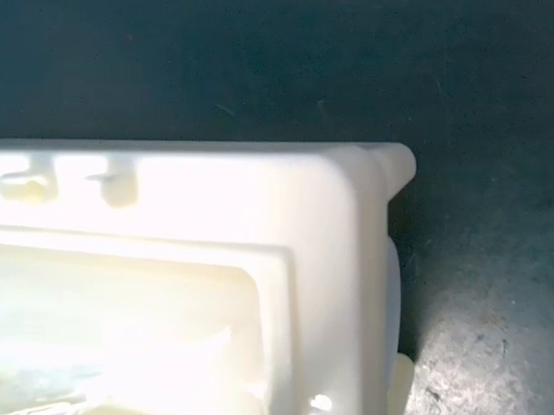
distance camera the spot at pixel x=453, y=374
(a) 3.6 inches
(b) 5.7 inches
(b)
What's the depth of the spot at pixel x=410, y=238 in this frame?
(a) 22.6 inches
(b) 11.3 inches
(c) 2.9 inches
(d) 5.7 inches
(d)
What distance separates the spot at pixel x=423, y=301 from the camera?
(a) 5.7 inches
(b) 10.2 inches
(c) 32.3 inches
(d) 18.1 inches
(a)
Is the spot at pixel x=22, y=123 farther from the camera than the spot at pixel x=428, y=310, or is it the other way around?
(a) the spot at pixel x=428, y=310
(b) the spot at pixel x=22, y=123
(b)
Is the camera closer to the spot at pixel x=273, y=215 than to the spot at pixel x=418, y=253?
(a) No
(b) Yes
(b)
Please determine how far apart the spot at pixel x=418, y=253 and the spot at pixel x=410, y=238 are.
0.2 inches
